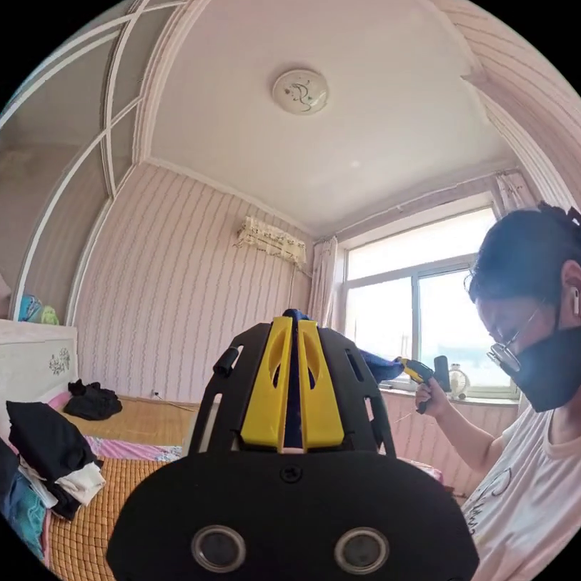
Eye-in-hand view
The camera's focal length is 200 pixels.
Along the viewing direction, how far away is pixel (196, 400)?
2.03 m
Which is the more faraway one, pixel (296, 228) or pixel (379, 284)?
Pixel (296, 228)
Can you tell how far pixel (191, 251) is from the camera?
2.30 m
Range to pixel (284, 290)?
3.03 m
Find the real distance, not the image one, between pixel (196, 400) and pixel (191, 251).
1.79 m
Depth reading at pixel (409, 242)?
2.58 m
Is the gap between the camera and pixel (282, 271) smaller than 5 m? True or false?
True
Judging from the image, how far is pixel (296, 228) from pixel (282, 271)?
0.86 m
